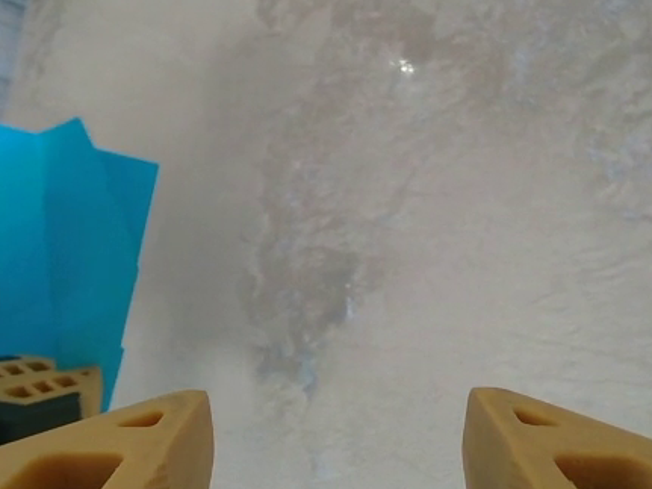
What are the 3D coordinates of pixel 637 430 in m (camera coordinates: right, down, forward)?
(0.107, 0.063, 0.205)

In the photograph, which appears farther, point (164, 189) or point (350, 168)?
point (164, 189)

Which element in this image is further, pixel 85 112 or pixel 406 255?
pixel 85 112

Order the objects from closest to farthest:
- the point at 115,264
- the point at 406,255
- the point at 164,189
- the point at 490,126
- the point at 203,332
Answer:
the point at 490,126 < the point at 406,255 < the point at 115,264 < the point at 203,332 < the point at 164,189

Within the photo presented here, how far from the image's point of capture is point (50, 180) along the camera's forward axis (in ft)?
0.934

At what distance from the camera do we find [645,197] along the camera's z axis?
213mm

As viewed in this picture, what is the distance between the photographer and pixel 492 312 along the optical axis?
0.248 metres

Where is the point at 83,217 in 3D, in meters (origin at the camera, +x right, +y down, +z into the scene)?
(-0.118, -0.014, 0.292)

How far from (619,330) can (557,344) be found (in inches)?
0.92

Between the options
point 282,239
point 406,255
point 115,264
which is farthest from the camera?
point 282,239

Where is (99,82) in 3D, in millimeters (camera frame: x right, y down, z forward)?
(-209, -150, 542)

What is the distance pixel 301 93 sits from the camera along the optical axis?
348 mm

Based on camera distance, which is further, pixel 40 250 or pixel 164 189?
pixel 164 189

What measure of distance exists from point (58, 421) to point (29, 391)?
2.1 centimetres

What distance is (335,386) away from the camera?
299 millimetres

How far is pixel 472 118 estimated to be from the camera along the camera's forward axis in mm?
266

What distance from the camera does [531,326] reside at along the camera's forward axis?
0.772 feet

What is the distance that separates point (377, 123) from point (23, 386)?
0.203m

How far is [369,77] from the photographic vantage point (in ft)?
1.025

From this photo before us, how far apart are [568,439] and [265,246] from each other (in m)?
0.283

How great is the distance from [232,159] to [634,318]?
0.840ft

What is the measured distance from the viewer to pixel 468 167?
26.5cm

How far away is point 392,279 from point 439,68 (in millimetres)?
104
